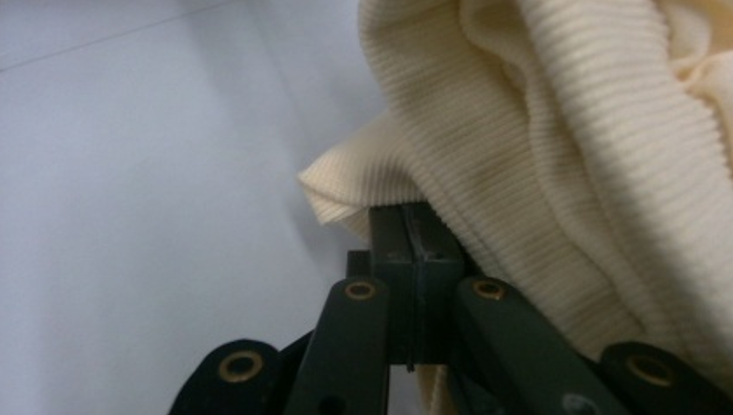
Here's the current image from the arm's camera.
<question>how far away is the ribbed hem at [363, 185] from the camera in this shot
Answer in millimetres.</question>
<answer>Roughly 90 millimetres</answer>
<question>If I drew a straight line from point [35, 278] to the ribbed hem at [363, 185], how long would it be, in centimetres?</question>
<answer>Roughly 10.9 centimetres</answer>
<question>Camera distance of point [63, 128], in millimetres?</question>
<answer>Roughly 141 millimetres</answer>
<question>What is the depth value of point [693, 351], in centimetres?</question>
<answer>Roughly 6.2 centimetres</answer>
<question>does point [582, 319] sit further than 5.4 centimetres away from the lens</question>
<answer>Yes</answer>
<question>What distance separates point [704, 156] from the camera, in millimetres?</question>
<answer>Roughly 62 millimetres</answer>
